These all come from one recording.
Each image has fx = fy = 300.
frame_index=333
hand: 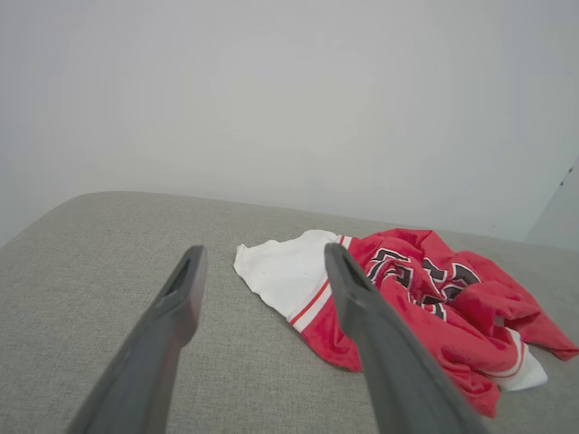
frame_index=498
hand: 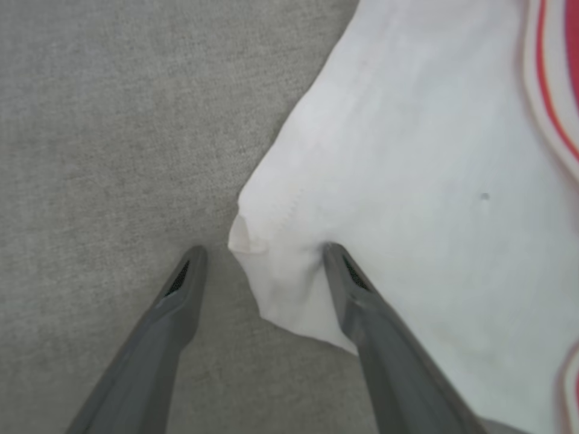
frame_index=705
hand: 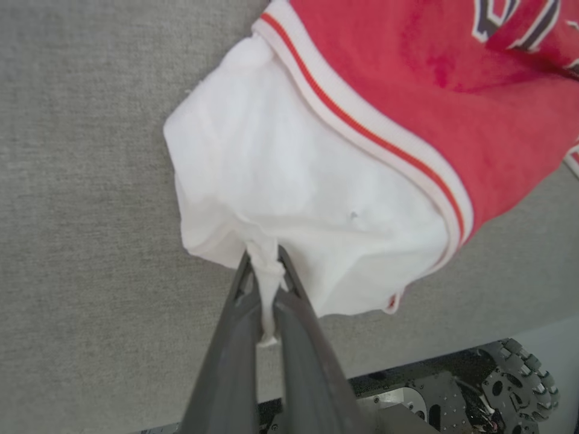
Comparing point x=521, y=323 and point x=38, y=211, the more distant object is point x=521, y=323.
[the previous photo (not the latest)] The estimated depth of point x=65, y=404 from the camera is 8.3 centimeters.
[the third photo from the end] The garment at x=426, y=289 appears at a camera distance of 27.2 centimeters.
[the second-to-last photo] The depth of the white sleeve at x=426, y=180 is 10.3 centimeters.
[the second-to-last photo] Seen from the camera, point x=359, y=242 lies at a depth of 10.1 centimeters.
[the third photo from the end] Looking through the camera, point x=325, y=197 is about 67.8 centimeters away.
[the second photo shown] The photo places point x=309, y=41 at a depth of 11.0 centimeters.
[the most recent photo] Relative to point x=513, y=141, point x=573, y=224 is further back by 5.5 centimeters.
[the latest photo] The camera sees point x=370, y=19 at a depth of 11.2 centimeters.
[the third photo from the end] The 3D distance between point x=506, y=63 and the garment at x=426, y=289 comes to 56.9 centimeters.
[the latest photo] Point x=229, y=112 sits 9.7 centimeters from the camera.
